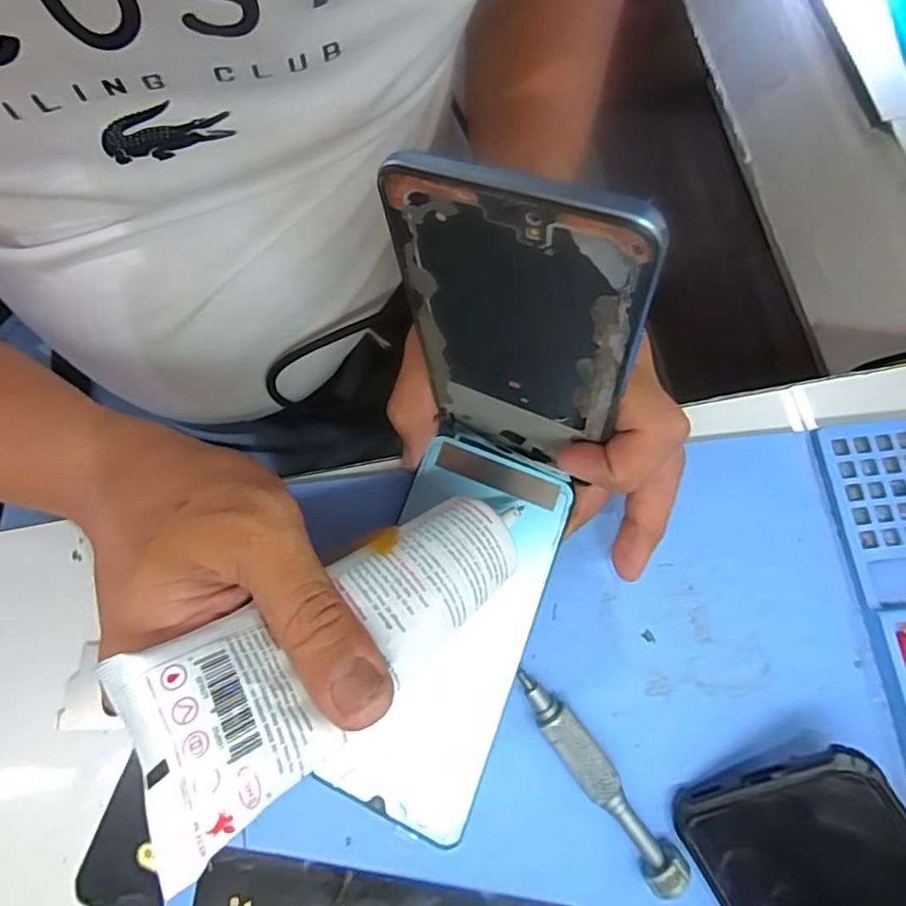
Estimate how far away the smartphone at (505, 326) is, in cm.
19.6
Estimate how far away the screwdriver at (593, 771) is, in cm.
24.1
